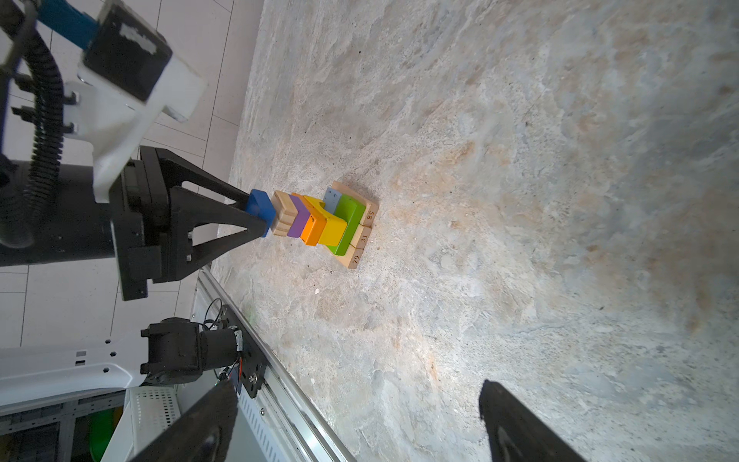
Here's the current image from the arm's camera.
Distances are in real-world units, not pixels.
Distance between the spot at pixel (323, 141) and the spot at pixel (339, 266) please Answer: About 178 mm apart.
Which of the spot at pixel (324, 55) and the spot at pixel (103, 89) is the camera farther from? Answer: The more distant is the spot at pixel (324, 55).
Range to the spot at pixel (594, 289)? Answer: It's about 166 mm away.
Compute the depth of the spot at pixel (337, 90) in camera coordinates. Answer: It's roughly 367 mm from the lens.
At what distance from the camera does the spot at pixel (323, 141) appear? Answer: Looks like 380 mm.
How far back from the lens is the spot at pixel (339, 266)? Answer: Depth: 332 mm.
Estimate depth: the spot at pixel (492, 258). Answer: 208 mm, roughly.
